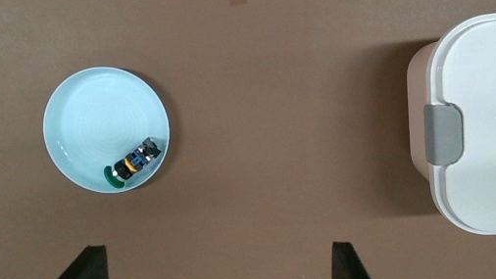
end effector lateral offset to the plate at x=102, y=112: 20.3 centimetres left.
vertical error from the gripper's centerline to the plate, wrist view: 2.0 centimetres up.
the plate depth along approach from the fingertips: 40.0 centimetres.
